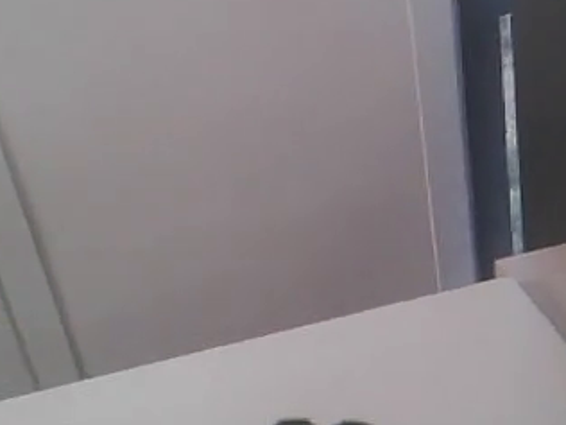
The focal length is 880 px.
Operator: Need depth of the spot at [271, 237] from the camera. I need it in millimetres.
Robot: 1034 millimetres, roughly.
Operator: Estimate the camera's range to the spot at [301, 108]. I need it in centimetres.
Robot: It's roughly 97.7 centimetres from the lens.
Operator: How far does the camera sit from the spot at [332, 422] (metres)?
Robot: Depth: 0.104 metres.
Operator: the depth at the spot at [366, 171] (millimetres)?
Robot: Depth: 1019 millimetres.
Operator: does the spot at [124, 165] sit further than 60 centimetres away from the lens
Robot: yes
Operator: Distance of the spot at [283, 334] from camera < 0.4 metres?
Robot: no
